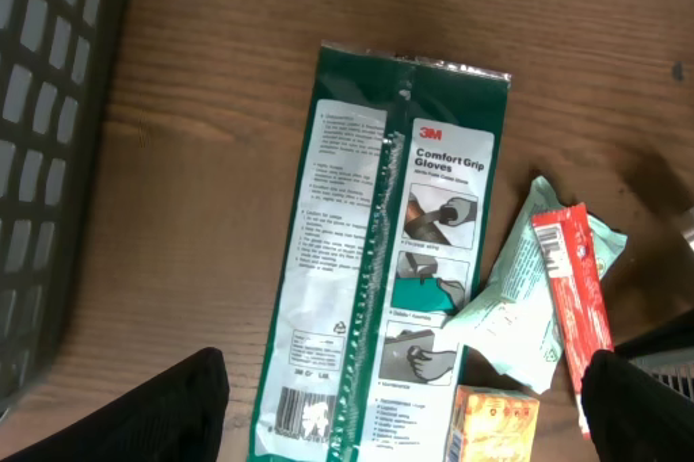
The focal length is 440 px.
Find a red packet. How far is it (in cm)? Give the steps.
Location: (575, 293)
Endpoints: (560, 326), (606, 315)
Size in the image = √((606 - 560)² + (326 - 315)²) = 47 px
Actual size ≈ 3.0 cm
Depth = focal length × actual size / size in the image = 440 × 3.0 / 47 = 28.1 cm
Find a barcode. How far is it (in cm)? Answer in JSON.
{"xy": [304, 411], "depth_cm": 27.9}
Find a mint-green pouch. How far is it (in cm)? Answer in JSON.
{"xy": [521, 320], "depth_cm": 28.2}
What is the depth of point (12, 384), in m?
0.24
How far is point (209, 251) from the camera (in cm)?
29.6
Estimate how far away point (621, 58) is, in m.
0.34
